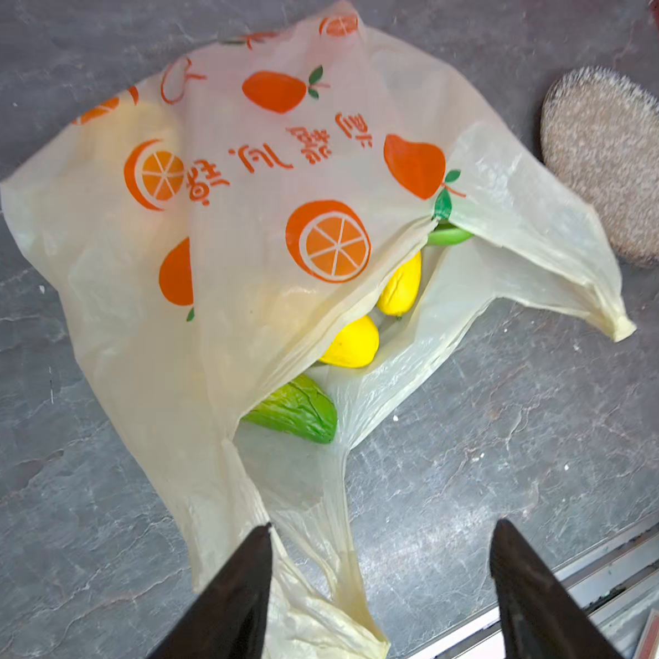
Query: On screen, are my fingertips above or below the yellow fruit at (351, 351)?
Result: below
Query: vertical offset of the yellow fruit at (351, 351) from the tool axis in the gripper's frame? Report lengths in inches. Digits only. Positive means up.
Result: -2.4
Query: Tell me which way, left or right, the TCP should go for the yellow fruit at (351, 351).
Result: left
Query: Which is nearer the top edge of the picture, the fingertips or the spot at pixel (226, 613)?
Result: the fingertips
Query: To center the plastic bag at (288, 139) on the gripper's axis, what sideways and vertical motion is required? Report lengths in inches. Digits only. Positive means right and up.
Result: (-2.4, 3.2)
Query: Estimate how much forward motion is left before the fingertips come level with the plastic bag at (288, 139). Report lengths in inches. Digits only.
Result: 8.2
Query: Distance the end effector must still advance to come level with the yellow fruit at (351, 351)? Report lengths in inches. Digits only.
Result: 7.7
